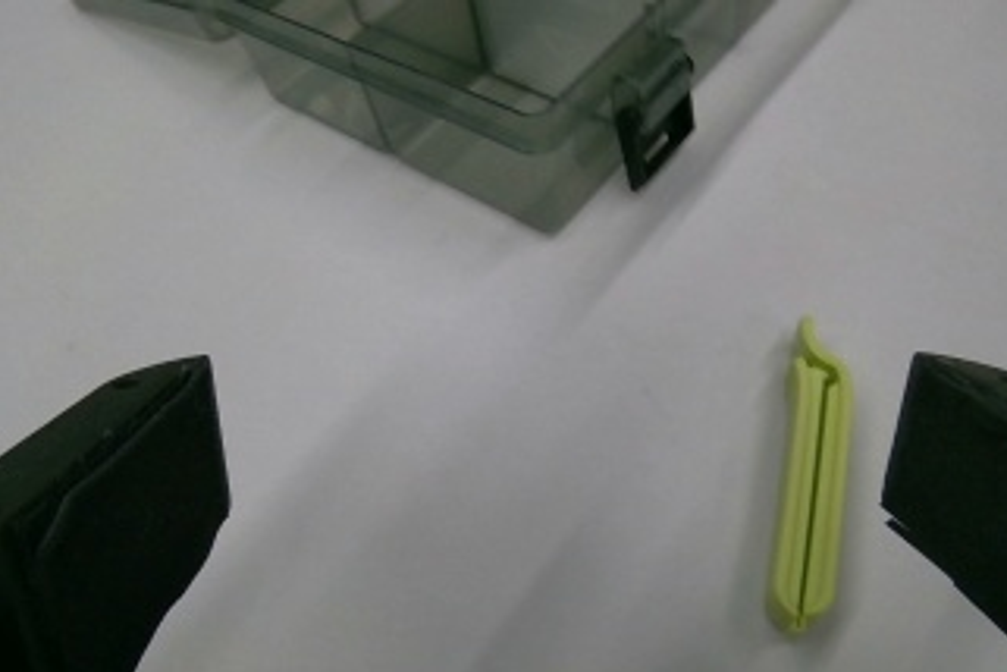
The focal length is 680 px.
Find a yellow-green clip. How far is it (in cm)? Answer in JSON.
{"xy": [810, 478], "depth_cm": 13.6}
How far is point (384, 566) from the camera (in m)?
0.144
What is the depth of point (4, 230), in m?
0.225
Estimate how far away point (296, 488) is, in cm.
15.7
